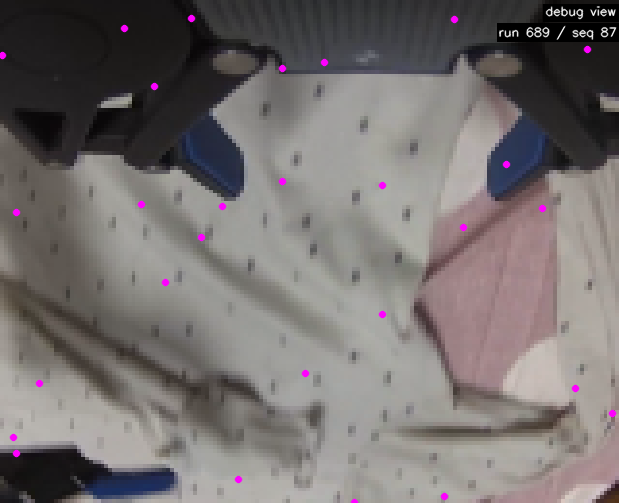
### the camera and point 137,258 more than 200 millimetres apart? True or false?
True.

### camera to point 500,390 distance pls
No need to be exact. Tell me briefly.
266 millimetres from the camera.

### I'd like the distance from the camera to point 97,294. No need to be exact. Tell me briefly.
Depth: 277 millimetres.

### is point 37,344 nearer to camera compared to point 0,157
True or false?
False.

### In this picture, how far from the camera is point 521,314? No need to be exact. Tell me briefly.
Close to 245 millimetres.

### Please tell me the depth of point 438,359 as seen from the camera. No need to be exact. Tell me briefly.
Somewhere near 261 millimetres.

